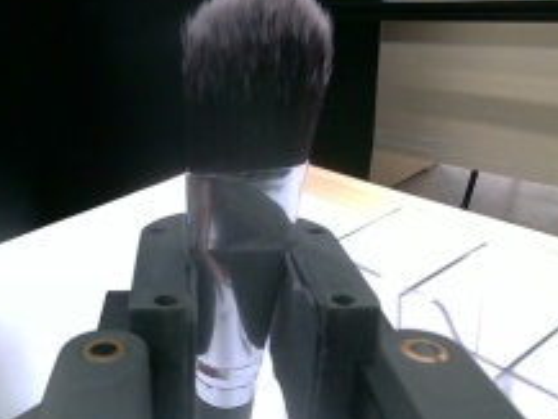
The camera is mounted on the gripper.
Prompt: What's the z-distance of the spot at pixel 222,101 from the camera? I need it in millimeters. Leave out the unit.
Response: 73

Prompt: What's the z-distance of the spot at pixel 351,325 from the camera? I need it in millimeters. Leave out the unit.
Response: 74

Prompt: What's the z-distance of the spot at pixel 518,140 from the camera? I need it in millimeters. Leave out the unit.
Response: 1582

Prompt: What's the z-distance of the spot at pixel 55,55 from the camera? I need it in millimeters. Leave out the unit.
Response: 1216

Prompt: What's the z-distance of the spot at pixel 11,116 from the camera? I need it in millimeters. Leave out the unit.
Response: 1173

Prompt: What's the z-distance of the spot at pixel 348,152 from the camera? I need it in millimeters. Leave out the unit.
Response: 1448

